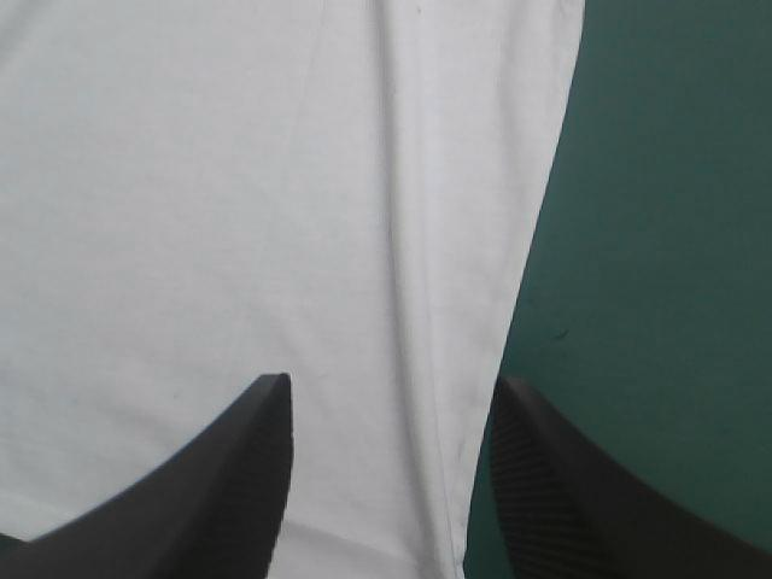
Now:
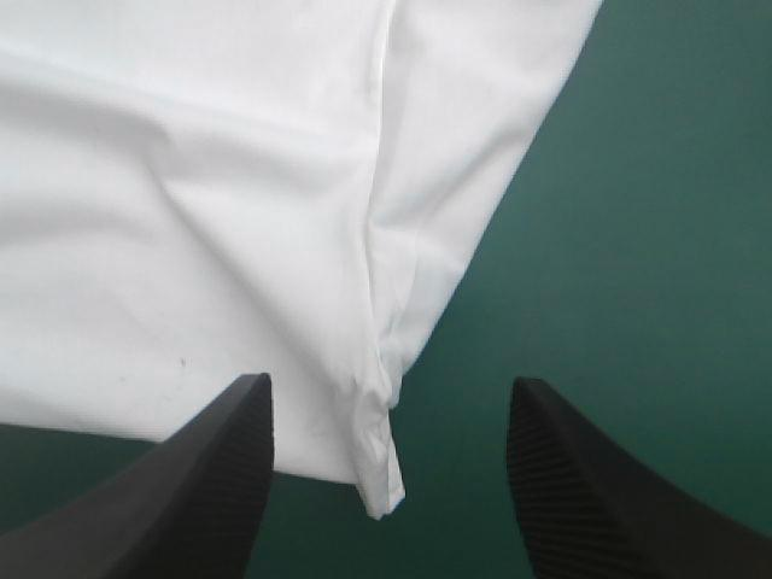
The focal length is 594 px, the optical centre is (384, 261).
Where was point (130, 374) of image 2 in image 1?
[322, 357]
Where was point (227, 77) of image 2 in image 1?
[445, 125]
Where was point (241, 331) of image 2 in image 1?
[420, 335]
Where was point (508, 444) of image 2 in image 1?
on the gripper
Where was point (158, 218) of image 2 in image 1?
[368, 231]
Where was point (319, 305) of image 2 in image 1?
[492, 323]
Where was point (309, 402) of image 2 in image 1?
[470, 408]
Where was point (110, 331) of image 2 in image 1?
[312, 318]
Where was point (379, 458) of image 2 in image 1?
hidden
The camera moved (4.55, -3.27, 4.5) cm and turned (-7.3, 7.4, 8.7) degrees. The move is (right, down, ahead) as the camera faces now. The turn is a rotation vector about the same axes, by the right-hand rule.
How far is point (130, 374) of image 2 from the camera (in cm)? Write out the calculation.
Match in image 1: (322, 357)
Lens distortion: small
Without the rotation = (322, 357) rotated by (7.3, -7.4, -8.7) degrees = (254, 296)
Disparity in x = 254 - 130 = 124 px
Pixels from centre = 254 - 384 = -130 px
Depth = (focal length * move right - pixels from centre * move ahead) / disparity = (594 * 4.55 - (-130) * 4.5) / 124 = (2702.7 - (-585)) / 124 = 3287.7 / 124 = 26.5 cm
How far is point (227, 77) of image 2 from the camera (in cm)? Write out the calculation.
Match in image 1: (445, 125)
Lens distortion: small
Without the rotation = (445, 125) rotated by (7.3, -7.4, -8.7) degrees = (341, 41)
Disparity in x = 341 - 227 = 114 px
Pixels from centre = 341 - 384 = -43 px
Depth = (focal length * move right - pixels from centre * move ahead) / disparity = (594 * 4.55 - (-43) * 4.5) / 114 = (2702.7 - (-193.5)) / 114 = 2896.2 / 114 = 25.4 cm
